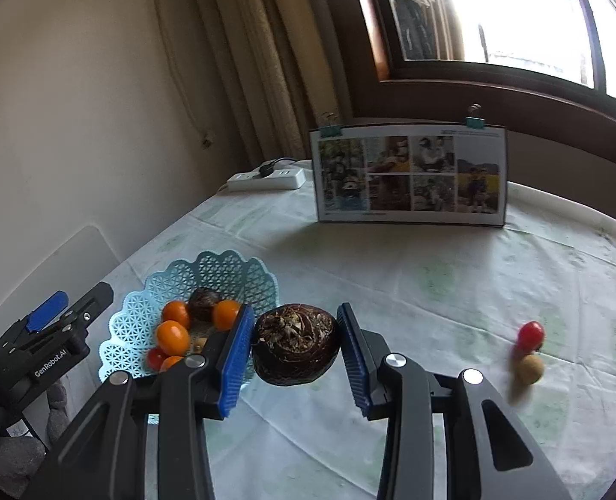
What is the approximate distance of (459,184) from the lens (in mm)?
317

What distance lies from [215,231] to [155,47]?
0.70m

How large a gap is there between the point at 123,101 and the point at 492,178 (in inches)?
36.56

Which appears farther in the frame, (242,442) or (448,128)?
(448,128)

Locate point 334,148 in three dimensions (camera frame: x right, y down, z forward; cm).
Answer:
(4.0, -14.8, 36.4)

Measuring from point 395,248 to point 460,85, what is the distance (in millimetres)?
547

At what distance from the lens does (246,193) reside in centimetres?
57.7

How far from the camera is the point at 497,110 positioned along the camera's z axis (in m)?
0.48

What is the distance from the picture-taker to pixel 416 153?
32.5 centimetres

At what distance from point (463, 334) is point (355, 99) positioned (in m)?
0.78

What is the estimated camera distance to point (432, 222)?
352 millimetres

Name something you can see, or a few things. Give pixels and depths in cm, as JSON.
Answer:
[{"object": "dark fruit", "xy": [296, 349], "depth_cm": 10.2}, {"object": "bench", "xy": [426, 304], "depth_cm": 25.3}, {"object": "basket", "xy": [229, 270], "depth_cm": 30.8}]

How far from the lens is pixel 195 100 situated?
2.411 ft

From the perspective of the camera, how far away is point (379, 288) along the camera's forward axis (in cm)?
28.5

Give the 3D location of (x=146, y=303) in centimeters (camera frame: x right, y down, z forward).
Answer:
(-20.6, 7.1, 28.8)

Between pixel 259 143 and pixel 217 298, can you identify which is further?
pixel 259 143

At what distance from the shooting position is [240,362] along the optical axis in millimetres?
88
